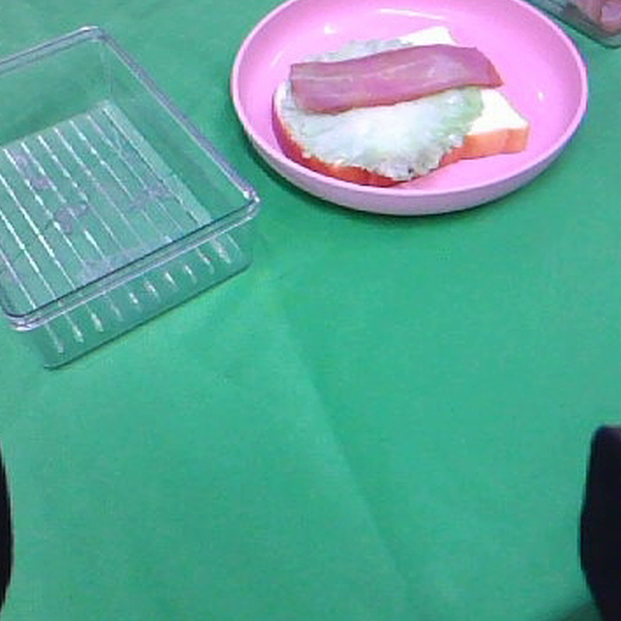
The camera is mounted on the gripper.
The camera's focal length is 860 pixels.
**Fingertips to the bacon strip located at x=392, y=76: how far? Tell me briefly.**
I'd put it at 42.6 cm.

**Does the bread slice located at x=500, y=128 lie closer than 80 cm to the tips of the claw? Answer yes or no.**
yes

